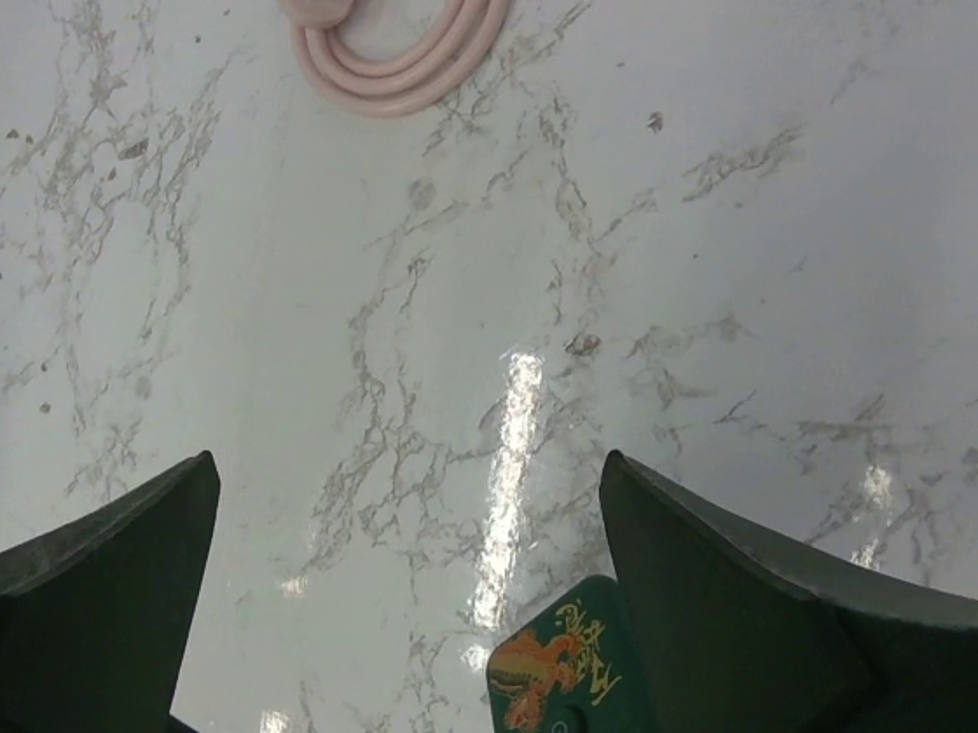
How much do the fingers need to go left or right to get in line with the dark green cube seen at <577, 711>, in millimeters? Right 45 millimeters.
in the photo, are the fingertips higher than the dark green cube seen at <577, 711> Yes.
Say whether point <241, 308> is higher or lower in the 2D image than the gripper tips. Higher.
